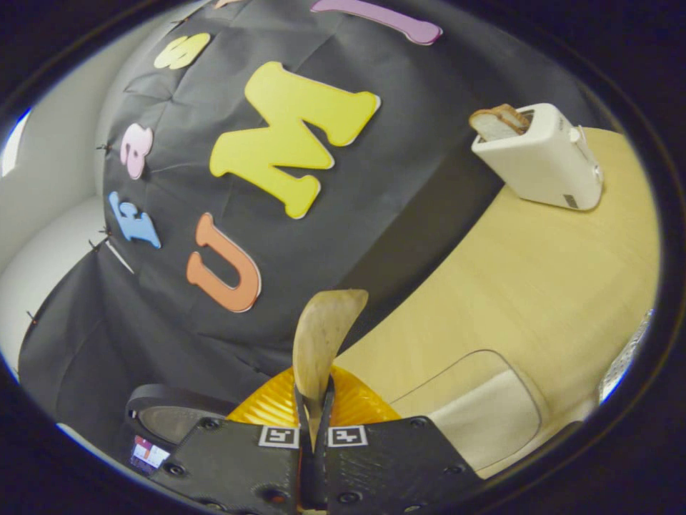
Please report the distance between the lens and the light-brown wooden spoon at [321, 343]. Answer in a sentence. The distance from the camera to the light-brown wooden spoon at [321, 343] comes out to 9.7 cm.
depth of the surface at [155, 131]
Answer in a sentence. The surface at [155, 131] is at a depth of 44.3 cm.
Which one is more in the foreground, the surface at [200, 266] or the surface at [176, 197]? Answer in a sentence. From the camera's viewpoint, the closer of the surface at [200, 266] and the surface at [176, 197] is the surface at [176, 197].
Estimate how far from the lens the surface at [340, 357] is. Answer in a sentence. The surface at [340, 357] lies at roughly 70.9 cm from the camera.
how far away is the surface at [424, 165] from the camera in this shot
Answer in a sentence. The z-distance from the camera to the surface at [424, 165] is 43.2 cm.
